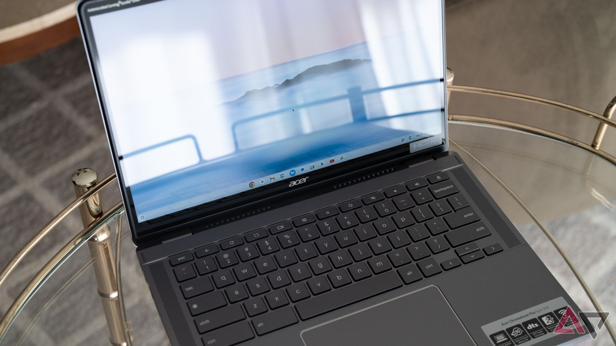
**Question:** Tell me how long the black keyboard key at column 346, row 295 is, end to end.
Options: 9.2 cm | 29.8 cm | 16.5 cm
**Answer:** 9.2 cm

**Question:** What size is the shift key at column 467, row 234 along its longest edge?
Options: 4.0 cm | 1.8 cm
**Answer:** 4.0 cm

**Question:** Check the length of the touchpad.
Options: 24.2 cm | 13.4 cm
**Answer:** 13.4 cm

**Question:** How much does the spec sticker measure along its longest side?
Options: 7.2 cm | 22.6 cm | 12.8 cm | 39.9 cm
**Answer:** 7.2 cm

